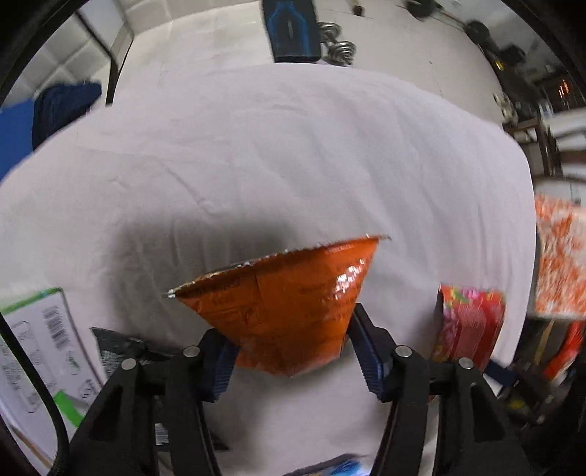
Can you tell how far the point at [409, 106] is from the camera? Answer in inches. 5.5 inches.
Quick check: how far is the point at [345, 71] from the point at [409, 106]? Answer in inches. 2.4 inches.
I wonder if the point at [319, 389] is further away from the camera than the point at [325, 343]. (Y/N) Y.
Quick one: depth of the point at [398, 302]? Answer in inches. 6.2 inches.
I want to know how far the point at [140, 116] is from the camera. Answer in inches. 4.6 inches.
